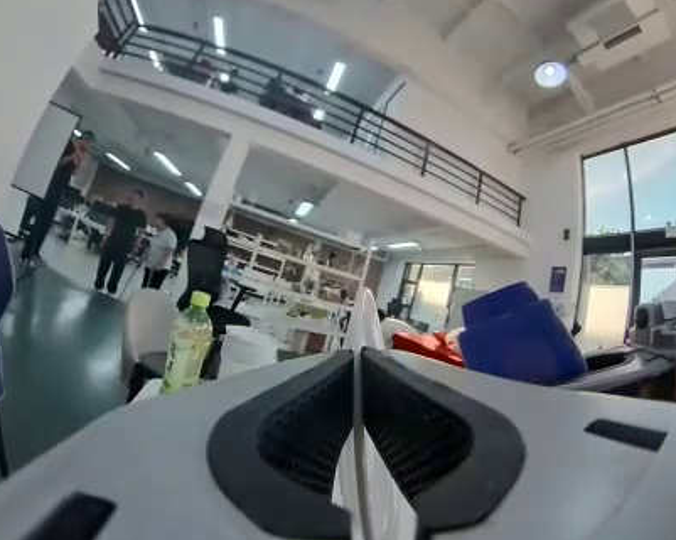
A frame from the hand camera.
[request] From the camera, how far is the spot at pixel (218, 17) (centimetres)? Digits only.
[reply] 348.8
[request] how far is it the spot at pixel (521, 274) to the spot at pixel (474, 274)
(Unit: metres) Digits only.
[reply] 1.154
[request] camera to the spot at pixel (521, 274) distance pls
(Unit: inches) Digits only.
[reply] 161.8
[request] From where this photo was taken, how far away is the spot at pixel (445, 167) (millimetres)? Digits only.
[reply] 3916
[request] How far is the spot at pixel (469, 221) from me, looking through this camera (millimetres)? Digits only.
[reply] 3701
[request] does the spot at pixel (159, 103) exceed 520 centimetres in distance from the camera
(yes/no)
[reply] no
